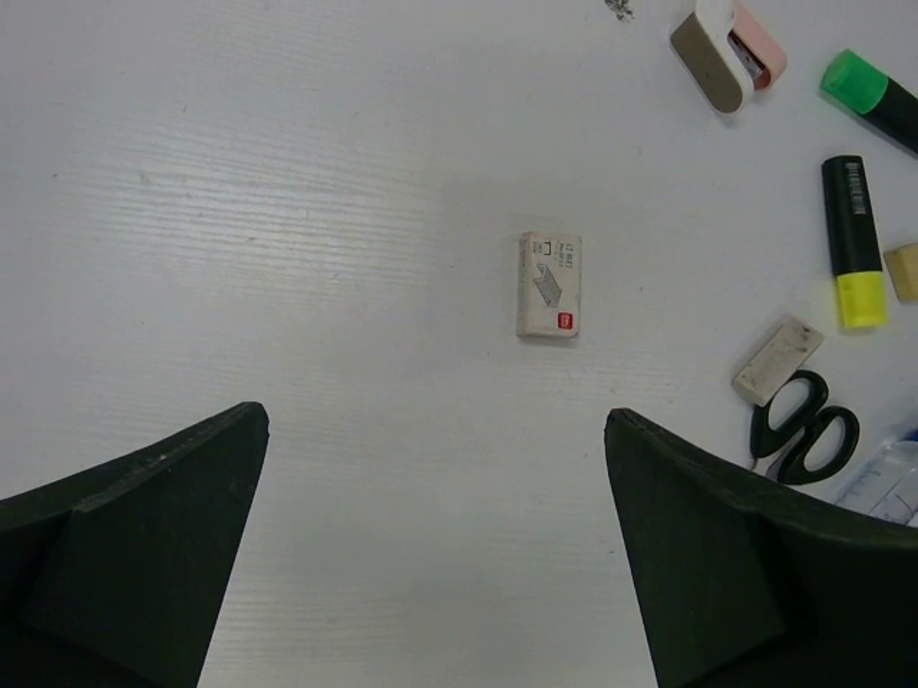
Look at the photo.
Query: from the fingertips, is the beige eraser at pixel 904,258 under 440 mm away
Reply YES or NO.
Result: YES
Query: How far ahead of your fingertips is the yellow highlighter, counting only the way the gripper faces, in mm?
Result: ~194 mm
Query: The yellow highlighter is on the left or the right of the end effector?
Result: right
